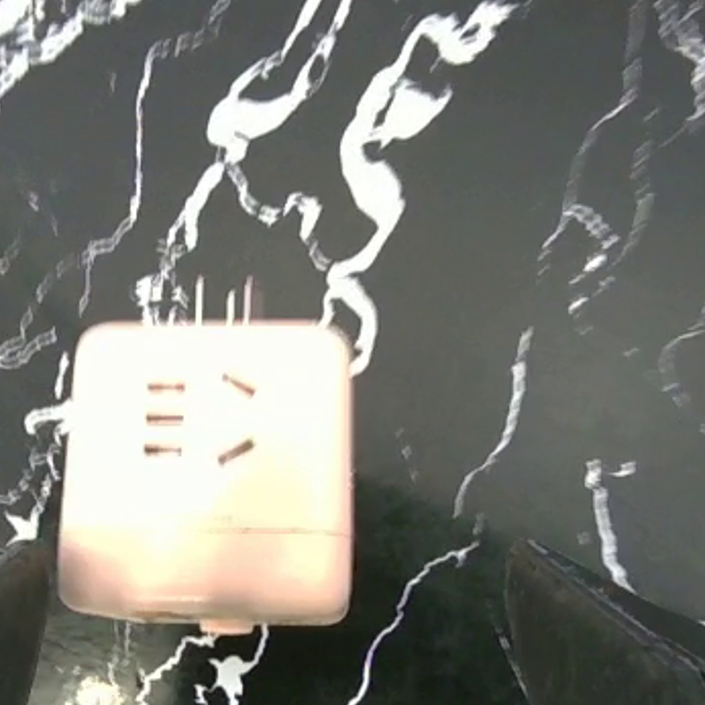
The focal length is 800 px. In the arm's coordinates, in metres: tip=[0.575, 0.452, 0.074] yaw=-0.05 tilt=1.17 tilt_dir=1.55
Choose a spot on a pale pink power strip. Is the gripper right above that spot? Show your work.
Pale pink power strip: at (208, 443)
Spot straight below the gripper: (273, 560)
Offset right in the picture: about -0.012 m
Offset up in the picture: about 0.021 m
Picture right, in the arm's axes = (cos(yaw), sin(yaw)) = (cos(-0.05), sin(-0.05)) = (0.999, -0.050)
Picture up, in the arm's axes = (-sin(yaw), cos(yaw)) = (0.050, 0.999)
Move = offset right * picture right + offset up * picture up = -0.012 * (0.999, -0.050) + 0.021 * (0.050, 0.999) = (-0.011, 0.022) m
New position = tip + move = (0.575, 0.452) + (-0.011, 0.022) = (0.564, 0.474) m
Length of the move = sqrt((-0.011)^2 + 0.022^2) = 0.025 m
Lined up (within 0.02 m)? 0.025 >= 0.02, so no
